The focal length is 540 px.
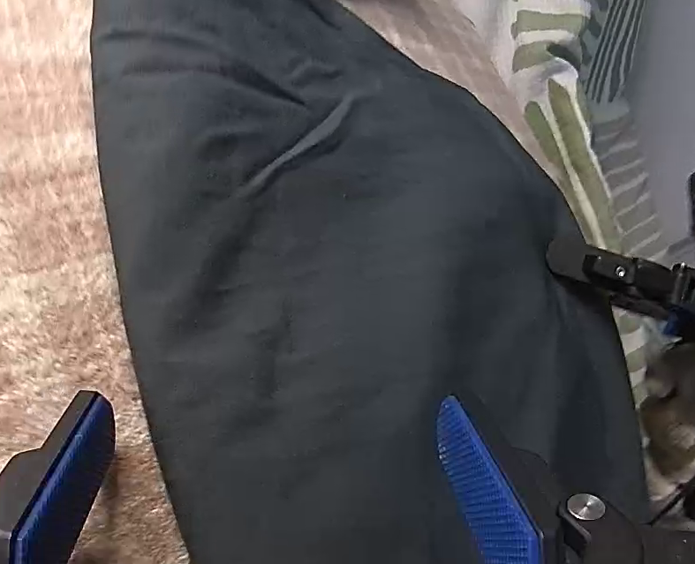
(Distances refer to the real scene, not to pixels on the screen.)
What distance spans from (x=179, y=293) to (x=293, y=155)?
67 millimetres

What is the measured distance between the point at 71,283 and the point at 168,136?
0.170ft

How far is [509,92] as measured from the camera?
1.750ft

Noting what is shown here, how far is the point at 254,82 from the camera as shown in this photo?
0.581 feet

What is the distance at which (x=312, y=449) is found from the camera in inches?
5.58

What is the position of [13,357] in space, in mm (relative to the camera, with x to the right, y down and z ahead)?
(-83, 20, 115)

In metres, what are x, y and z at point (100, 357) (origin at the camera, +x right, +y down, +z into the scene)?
(-0.066, 0.021, 0.133)

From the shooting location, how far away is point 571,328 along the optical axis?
0.255 m

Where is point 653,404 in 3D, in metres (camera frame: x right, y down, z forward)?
(0.184, 0.074, 0.280)

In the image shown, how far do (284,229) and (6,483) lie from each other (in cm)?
11.2

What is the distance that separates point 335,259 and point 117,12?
0.114 meters

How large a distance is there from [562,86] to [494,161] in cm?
38.3

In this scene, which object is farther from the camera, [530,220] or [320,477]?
[530,220]

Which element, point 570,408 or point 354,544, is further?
point 570,408

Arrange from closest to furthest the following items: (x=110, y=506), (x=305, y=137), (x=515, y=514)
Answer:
(x=515, y=514) → (x=110, y=506) → (x=305, y=137)

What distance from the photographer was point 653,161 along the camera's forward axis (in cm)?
132.6

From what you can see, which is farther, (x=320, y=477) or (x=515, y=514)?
(x=320, y=477)

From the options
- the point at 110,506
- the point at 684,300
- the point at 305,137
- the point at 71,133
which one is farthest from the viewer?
the point at 684,300

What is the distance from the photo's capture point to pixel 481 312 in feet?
0.681

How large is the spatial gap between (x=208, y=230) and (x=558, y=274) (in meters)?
0.185

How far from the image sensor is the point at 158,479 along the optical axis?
13.0 centimetres

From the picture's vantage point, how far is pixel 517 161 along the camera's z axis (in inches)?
11.07

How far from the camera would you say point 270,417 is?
139 millimetres
